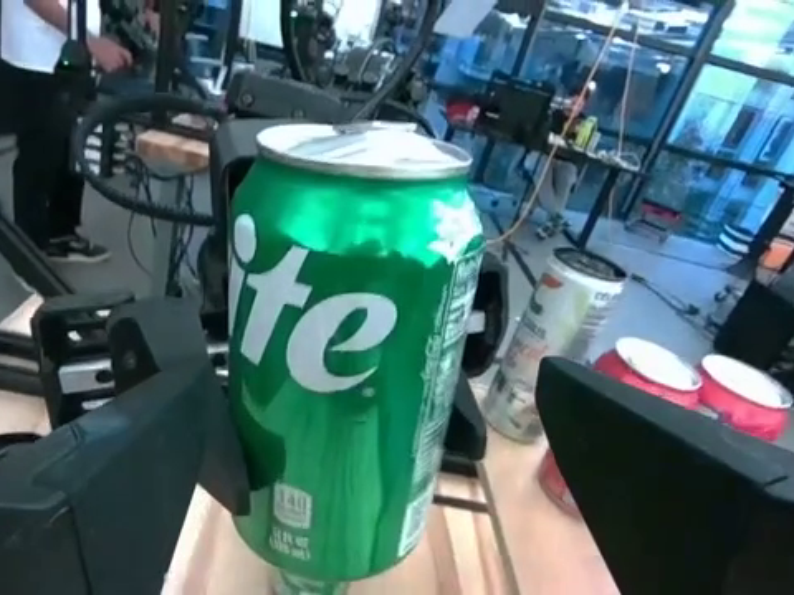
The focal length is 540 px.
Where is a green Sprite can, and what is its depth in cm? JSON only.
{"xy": [358, 233], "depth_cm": 10.8}
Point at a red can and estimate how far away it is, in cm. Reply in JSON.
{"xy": [750, 402], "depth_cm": 34.1}
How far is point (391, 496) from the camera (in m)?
0.132
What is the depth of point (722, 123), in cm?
425.1
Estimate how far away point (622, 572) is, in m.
0.082
